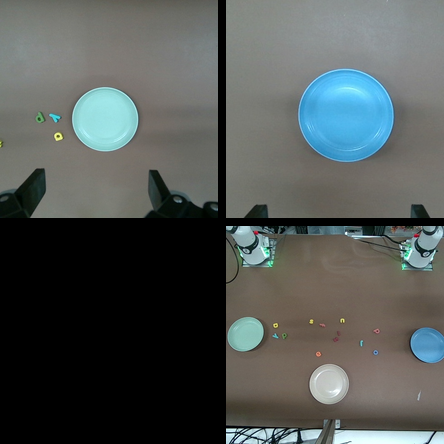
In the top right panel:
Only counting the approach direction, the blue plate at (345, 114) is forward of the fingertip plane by 36.1 cm.
